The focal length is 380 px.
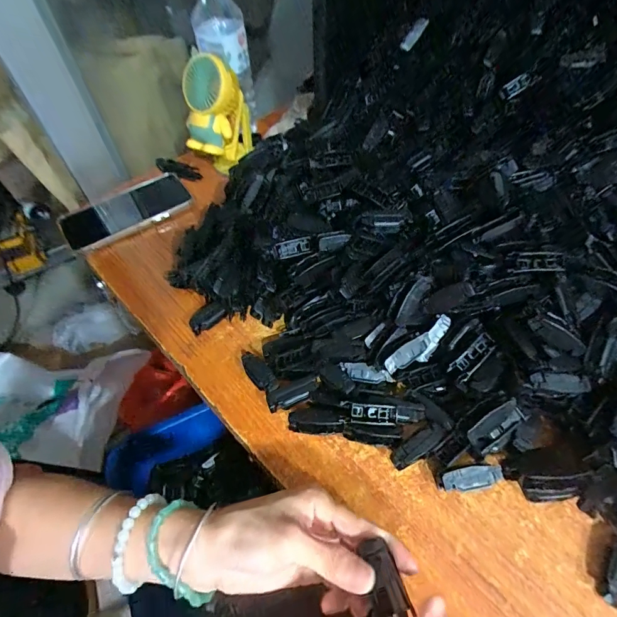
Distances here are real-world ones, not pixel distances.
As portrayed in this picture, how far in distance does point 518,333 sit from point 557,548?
0.527ft

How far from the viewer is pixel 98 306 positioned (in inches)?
42.94

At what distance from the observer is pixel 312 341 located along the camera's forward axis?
360mm

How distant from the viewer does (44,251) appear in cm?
116.1

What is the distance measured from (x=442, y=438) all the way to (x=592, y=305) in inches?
6.63

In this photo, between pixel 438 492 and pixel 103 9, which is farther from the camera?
pixel 103 9

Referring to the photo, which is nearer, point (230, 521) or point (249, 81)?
point (230, 521)

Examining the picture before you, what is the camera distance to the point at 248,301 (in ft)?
1.316

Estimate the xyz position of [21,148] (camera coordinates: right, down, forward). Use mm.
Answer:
(-476, -265, 628)

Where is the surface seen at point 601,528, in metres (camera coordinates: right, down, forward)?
(0.219, 0.164, 0.284)

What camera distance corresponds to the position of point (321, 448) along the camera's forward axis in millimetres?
329

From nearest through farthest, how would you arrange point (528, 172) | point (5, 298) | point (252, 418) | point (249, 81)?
point (252, 418), point (528, 172), point (249, 81), point (5, 298)

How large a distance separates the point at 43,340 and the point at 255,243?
1.006 metres

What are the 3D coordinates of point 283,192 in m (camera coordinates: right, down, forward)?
(-0.028, -0.129, 0.421)

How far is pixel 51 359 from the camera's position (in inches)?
42.86

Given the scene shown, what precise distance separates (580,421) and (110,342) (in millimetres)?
1071

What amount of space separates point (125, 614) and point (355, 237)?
56.0 centimetres

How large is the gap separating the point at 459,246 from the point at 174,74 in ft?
2.435

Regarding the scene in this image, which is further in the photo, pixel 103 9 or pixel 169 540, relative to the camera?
pixel 103 9

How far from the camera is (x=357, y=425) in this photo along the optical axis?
319mm

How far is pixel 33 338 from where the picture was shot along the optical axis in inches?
43.49

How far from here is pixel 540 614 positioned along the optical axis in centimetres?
25.8

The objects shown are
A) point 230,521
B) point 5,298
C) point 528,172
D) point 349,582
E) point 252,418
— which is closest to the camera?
point 349,582
